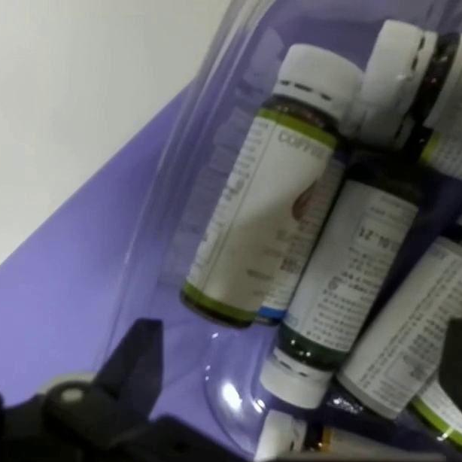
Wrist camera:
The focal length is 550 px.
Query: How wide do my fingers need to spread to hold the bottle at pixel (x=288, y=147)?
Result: Probably around 2.4 centimeters.
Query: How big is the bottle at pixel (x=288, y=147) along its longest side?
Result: 8.4 centimeters.
